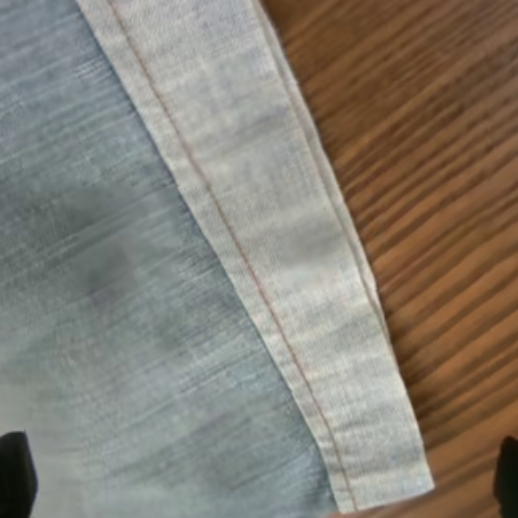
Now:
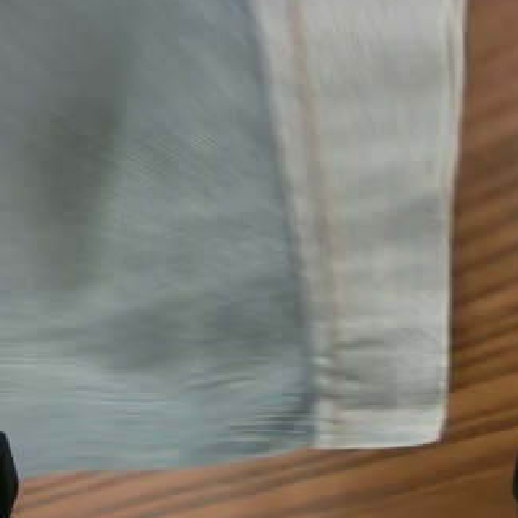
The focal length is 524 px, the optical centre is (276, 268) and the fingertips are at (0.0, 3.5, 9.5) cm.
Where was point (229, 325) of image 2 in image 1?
[248, 435]
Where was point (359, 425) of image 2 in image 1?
[367, 488]
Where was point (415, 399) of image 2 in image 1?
[402, 459]
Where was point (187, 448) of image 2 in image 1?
out of view
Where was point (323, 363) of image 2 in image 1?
[326, 446]
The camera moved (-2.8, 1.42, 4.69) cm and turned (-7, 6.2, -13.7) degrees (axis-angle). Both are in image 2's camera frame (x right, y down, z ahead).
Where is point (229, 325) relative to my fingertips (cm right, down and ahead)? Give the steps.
Same point in image 1: (248, 435)
Lens distortion: small
With the camera's turn undone = (248, 435) rotated by (7, -6.2, 13.7) degrees = (162, 352)
Disparity in x = 162 − 229 = -67 px
Pixels from centre = 162 − 276 = -114 px
Depth = (focal length × move right − pixels from centre × move ahead) ÷ disparity = (524 × (-2.8) − (-114) × 4.69) ÷ (-67) = (-1467.2 − (-534.66)) ÷ (-67) = -932.54 ÷ (-67) = 13.9 cm
Right of the camera = (x − centre x) × depth ÷ focal length = (229 − 276) × 13.9 ÷ 524 = -1.2 cm
Down from the camera = (y − centre y) × depth ÷ focal length = (325 − 268) × 13.9 ÷ 524 = 1.5 cm
Offset = (right, down, depth) − fingertips = (-1.2, 1.5, 13.9) − (0.0, 3.5, 9.5) = (-1.2, -2.0, 4.4) cm
Would the fingertips close on that exact spot? no
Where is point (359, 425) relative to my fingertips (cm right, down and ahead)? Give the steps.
Same point in image 1: (367, 488)
Lens distortion: small
With the camera's turn undone = (367, 488) rotated by (7, -6.2, 13.7) degrees = (263, 423)
Disparity in x = 263 − 359 = -96 px
Pixels from centre = 263 − 276 = -13 px
Depth = (focal length × move right − pixels from centre × move ahead) ÷ disparity = (524 × (-2.8) − (-13) × 4.69) ÷ (-96) = (-1467.2 − (-60.97)) ÷ (-96) = -1406.23 ÷ (-96) = 14.6 cm
Right of the camera = (x − centre x) × depth ÷ focal length = (359 − 276) × 14.6 ÷ 524 = 2.3 cm
Down from the camera = (y − centre y) × depth ÷ focal length = (425 − 268) × 14.6 ÷ 524 = 4.4 cm
Offset = (right, down, depth) − fingertips = (2.3, 4.4, 14.6) − (0.0, 3.5, 9.5) = (2.3, 0.9, 5.1) cm
Would the fingertips close on that exact spot? no
